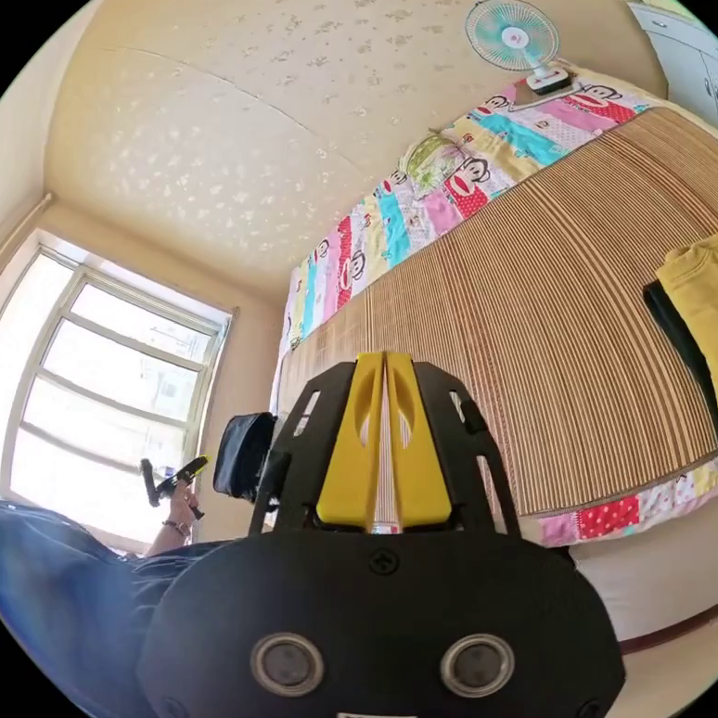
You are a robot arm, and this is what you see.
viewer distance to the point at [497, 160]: 0.68 metres.
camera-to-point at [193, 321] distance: 1.99 metres.
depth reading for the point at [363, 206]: 1.40 metres.
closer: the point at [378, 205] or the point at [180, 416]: The point at [378, 205].
